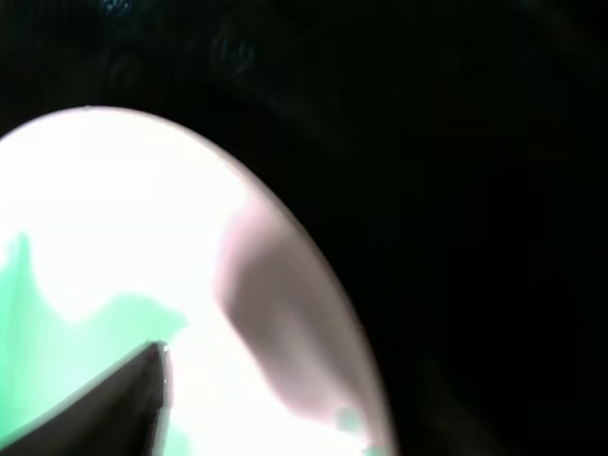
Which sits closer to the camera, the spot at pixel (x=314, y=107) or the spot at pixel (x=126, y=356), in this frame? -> the spot at pixel (x=314, y=107)
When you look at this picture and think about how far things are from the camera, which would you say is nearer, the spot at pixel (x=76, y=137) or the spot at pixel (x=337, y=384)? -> the spot at pixel (x=337, y=384)
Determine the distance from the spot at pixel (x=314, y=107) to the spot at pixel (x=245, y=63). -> roughly 2.3 cm
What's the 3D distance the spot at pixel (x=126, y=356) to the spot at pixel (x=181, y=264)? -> roughly 4.0 cm
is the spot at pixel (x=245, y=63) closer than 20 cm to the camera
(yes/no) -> yes
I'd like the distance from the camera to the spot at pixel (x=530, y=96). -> roughly 8.7 cm
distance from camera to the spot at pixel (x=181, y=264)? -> roughly 12.6 cm
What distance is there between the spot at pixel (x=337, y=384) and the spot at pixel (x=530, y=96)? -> roughly 8.1 cm
